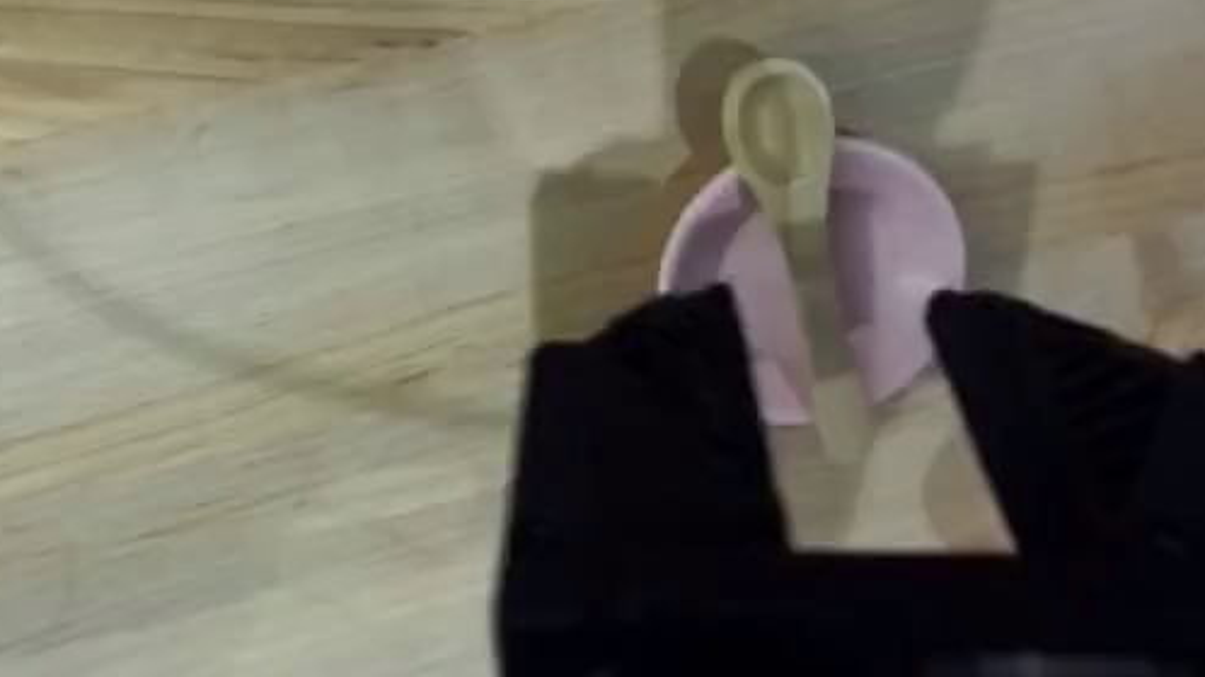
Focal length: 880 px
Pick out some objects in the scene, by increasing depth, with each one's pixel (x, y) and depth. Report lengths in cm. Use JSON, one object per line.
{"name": "wooden spoon", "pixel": [777, 117], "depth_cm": 20.3}
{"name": "pink bowl", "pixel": [896, 238], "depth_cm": 22.6}

